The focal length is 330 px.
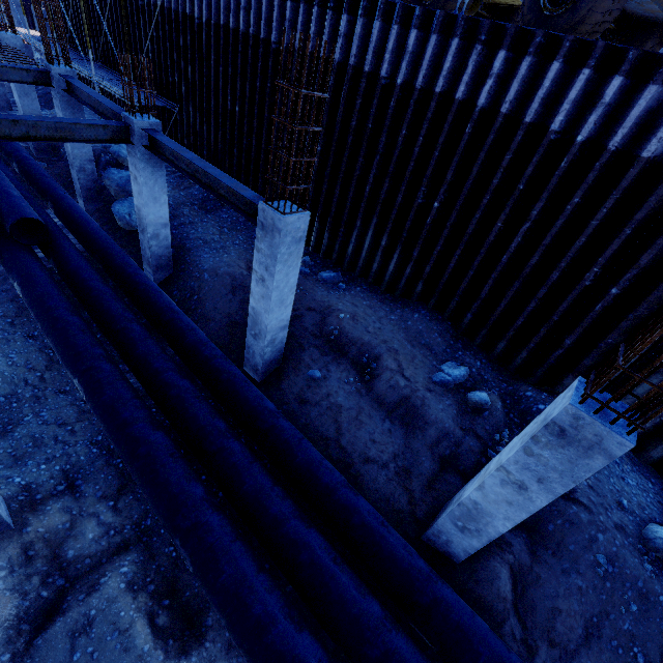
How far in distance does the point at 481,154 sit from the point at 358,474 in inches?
274

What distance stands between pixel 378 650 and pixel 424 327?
632 cm

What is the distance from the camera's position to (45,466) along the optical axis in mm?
5852

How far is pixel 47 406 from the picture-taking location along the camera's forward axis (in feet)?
22.9

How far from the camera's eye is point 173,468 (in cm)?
468

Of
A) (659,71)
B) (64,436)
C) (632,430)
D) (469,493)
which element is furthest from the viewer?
(64,436)

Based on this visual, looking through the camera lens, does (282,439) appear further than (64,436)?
No

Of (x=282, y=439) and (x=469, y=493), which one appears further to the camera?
(x=282, y=439)

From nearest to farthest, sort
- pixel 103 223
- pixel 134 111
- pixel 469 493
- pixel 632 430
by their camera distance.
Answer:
pixel 632 430
pixel 469 493
pixel 134 111
pixel 103 223

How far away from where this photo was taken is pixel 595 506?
18.6 ft

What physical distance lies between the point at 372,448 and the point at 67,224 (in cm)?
984

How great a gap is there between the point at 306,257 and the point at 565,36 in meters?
7.27

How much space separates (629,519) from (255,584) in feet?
20.8

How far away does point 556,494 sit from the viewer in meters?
3.75

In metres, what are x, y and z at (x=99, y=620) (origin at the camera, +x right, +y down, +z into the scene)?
(-3.06, 3.81, 4.38)

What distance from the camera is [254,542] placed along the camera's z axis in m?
5.74

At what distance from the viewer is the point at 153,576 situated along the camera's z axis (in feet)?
17.0

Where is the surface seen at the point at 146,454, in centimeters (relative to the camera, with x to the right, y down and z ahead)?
(-265, 176, 475)

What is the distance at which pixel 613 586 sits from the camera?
204 inches

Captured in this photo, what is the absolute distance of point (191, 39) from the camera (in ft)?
38.2

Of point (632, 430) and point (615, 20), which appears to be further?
point (615, 20)

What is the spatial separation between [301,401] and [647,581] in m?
6.41

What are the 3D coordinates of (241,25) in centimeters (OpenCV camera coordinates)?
(-268, -914, 990)
